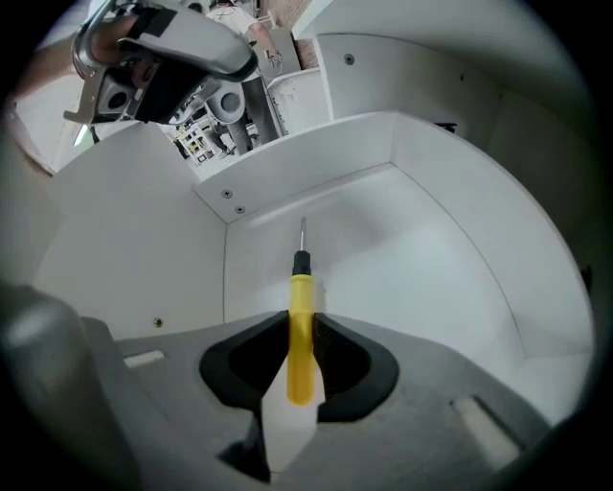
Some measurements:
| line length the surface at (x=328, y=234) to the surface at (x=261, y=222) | 99 mm |
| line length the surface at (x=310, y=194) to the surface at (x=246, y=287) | 154 mm |
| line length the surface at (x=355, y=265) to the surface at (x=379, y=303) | 44 mm |
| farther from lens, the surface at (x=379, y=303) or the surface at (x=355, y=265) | The surface at (x=355, y=265) |
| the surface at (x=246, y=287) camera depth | 164 mm |
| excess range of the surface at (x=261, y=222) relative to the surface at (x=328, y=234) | 33 mm |
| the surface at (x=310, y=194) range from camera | 207 mm |
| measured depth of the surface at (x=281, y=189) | 197 mm |
